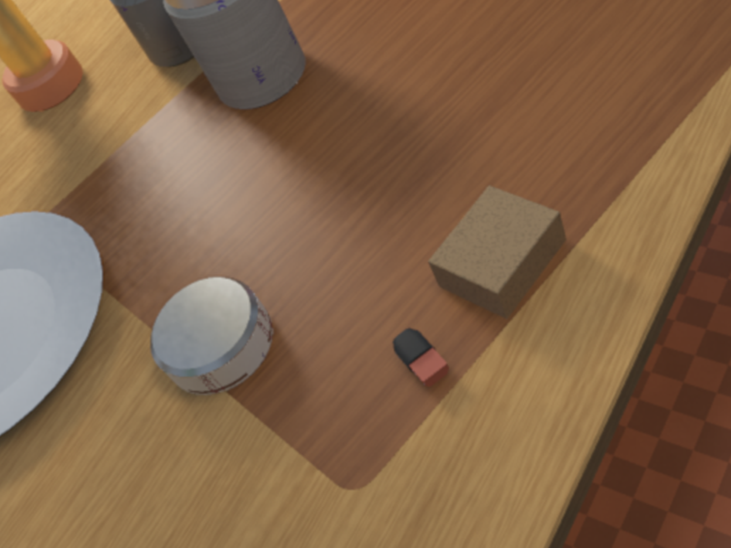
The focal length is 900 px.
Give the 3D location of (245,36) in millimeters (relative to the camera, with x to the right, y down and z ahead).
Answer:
(-100, -200, 757)

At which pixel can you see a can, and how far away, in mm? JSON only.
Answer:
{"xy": [211, 336], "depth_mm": 630}

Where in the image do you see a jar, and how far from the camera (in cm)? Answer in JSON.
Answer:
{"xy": [145, 4], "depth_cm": 84.0}

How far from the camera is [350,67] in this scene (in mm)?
813

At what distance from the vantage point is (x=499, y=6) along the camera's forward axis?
0.795 m

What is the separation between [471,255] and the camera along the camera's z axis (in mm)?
601

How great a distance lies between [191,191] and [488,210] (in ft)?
0.943

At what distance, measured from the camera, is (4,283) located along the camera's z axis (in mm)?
785

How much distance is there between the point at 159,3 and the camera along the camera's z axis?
844mm

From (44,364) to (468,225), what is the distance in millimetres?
348

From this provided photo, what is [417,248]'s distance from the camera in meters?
0.663

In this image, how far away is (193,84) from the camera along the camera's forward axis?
2.872 feet

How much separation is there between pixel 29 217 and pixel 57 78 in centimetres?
18.1

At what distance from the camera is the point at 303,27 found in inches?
34.31

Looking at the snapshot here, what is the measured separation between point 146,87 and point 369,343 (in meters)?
0.422

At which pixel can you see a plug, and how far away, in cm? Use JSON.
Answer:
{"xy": [420, 356], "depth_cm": 58.9}

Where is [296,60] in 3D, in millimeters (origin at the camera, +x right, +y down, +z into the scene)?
(-62, -192, 810)
